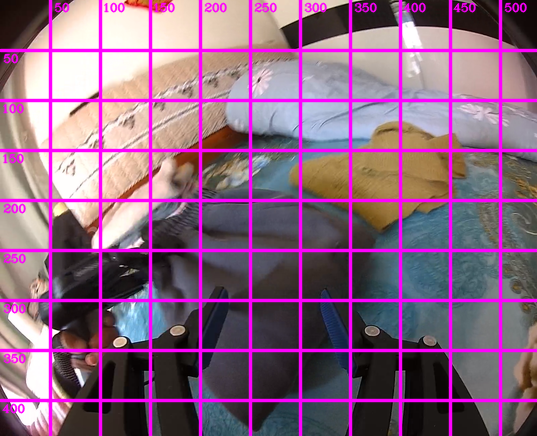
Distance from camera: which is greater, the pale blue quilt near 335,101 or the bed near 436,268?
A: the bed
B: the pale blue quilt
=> B
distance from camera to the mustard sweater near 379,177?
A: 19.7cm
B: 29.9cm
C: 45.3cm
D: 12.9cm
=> B
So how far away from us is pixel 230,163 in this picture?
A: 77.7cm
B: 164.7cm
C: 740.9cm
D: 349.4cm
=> A
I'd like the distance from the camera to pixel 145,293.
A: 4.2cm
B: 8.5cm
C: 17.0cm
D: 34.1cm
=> D
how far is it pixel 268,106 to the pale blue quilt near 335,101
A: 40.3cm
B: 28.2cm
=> B
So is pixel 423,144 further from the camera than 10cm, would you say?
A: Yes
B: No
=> A
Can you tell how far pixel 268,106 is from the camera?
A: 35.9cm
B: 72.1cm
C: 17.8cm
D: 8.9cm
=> B
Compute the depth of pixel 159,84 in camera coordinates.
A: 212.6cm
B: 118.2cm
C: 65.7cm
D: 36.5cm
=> C
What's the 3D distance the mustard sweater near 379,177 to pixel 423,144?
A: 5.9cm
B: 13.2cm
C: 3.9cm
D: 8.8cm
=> B
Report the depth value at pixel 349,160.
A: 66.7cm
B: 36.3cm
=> B
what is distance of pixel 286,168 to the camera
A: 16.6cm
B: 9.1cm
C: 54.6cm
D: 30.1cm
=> C
